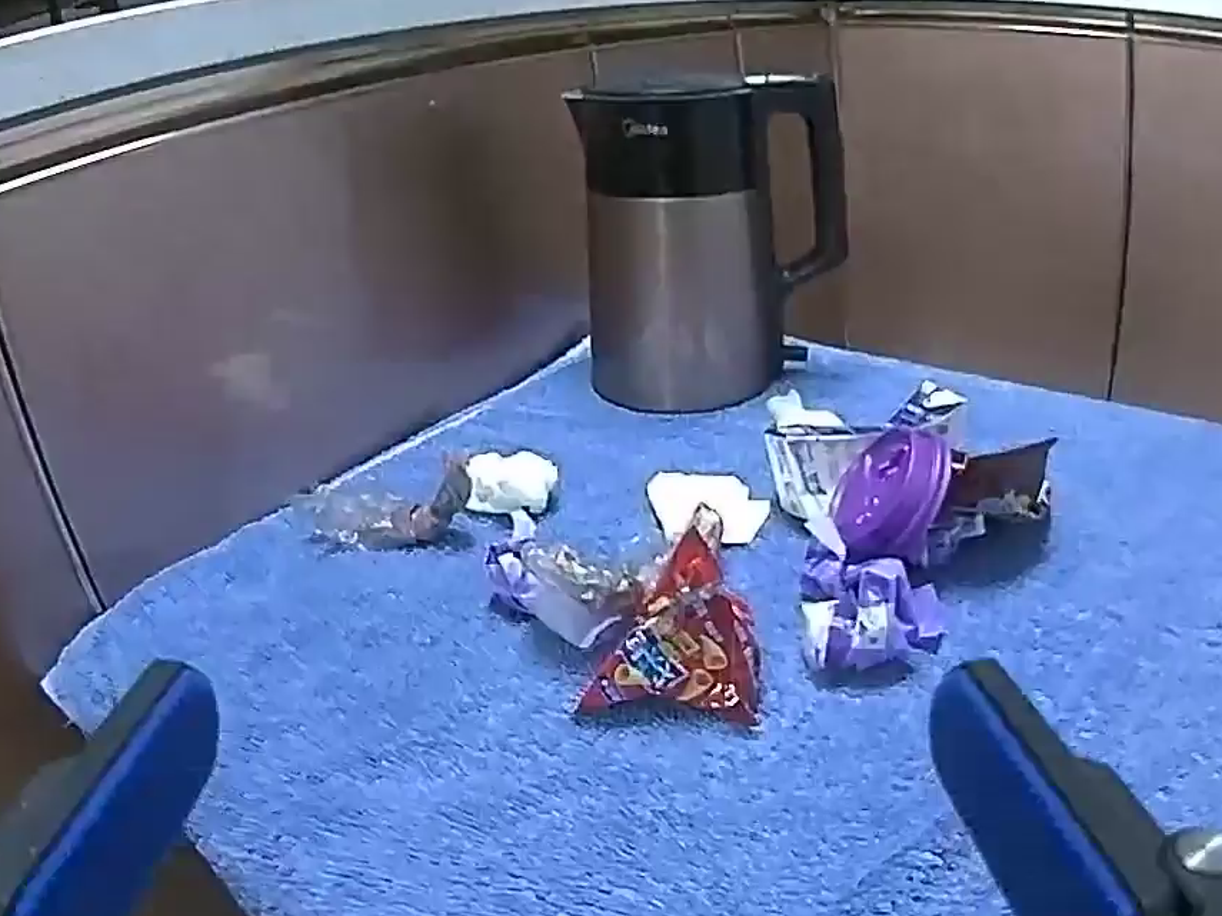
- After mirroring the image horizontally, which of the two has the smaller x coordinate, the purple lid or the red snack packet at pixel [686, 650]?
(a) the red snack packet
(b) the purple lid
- b
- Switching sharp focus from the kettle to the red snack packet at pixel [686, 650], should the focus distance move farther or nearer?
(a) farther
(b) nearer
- b
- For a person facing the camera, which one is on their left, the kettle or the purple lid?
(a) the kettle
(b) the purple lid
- b
